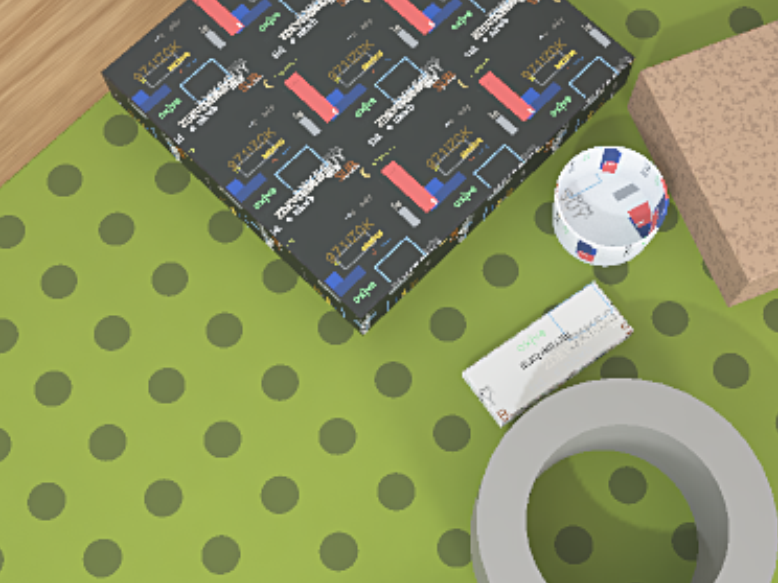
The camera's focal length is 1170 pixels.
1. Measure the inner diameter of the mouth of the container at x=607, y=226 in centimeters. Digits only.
4.6
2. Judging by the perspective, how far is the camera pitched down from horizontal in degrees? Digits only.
71
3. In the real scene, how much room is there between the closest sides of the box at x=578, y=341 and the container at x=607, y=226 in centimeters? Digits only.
1.0
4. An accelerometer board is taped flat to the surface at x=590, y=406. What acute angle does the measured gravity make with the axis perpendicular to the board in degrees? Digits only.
0
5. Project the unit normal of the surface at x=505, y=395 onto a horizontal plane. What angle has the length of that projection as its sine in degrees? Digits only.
0
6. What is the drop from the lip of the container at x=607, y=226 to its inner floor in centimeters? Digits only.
2.1
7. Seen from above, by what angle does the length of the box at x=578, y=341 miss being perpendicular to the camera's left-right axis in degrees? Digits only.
57
